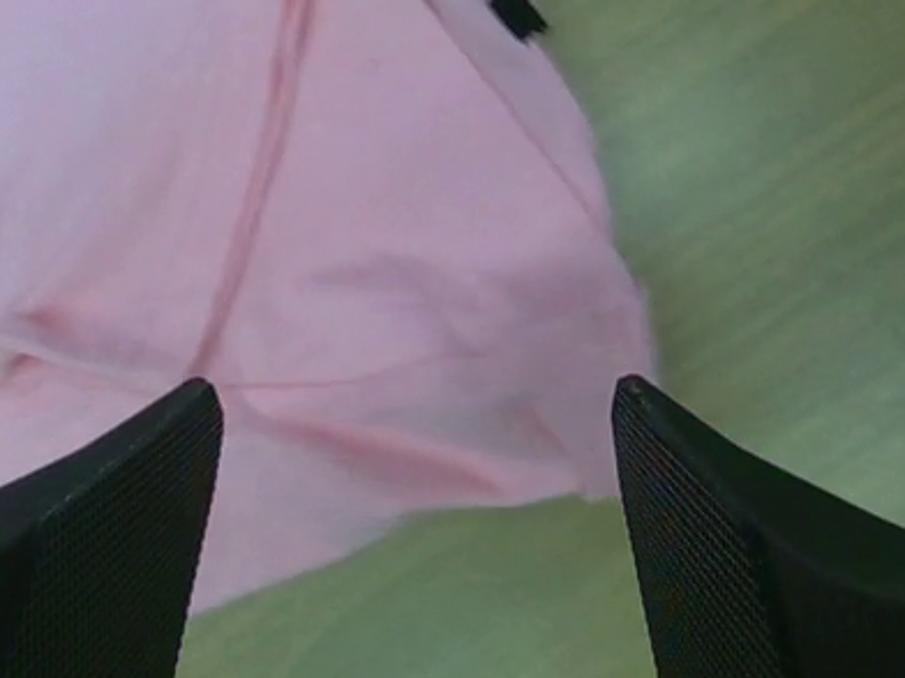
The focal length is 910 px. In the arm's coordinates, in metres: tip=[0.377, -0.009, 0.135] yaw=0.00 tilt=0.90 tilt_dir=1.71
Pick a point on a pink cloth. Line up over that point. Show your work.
Pink cloth: at (121, 88)
Where the gripper would land: (496, 352)
Gap right in the image ≈ -0.117 m
Gap up in the image ≈ 0.083 m
Image right, in the arm's axes = (cos(yaw), sin(yaw)) = (cos(0.00), sin(0.00)) = (1.000, 0.000)
Image up, in the arm's axes = (-sin(yaw), cos(yaw)) = (0.000, 1.000)
Move = gap right · image right + gap up · image up = -0.117 · (1.000, 0.000) + 0.083 · (0.000, 1.000) = (-0.117, 0.083) m
New position = tip + move = (0.377, -0.009) + (-0.117, 0.083) = (0.260, 0.074) m
Length of the move = √((-0.117)² + 0.083²) = 0.143 m
Lined up already (within 0.02 m)? 0.143 ≥ 0.02, so no
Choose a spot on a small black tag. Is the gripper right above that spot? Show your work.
Small black tag: at (511, 3)
Where the gripper would land: (496, 352)
Gap right in the image ≈ 0.006 m
Gap up in the image ≈ 0.100 m
Image right, in the arm's axes = (cos(yaw), sin(yaw)) = (cos(0.00), sin(0.00)) = (1.000, 0.000)
Image up, in the arm's axes = (-sin(yaw), cos(yaw)) = (0.000, 1.000)
Move = gap right · image right + gap up · image up = 0.006 · (1.000, 0.000) + 0.100 · (0.000, 1.000) = (0.006, 0.100) m
New position = tip + move = (0.377, -0.009) + (0.006, 0.100) = (0.383, 0.091) m
Length of the move = √(0.006² + 0.100²) = 0.100 m
Lined up (within 0.02 m)? 0.100 ≥ 0.02, so no
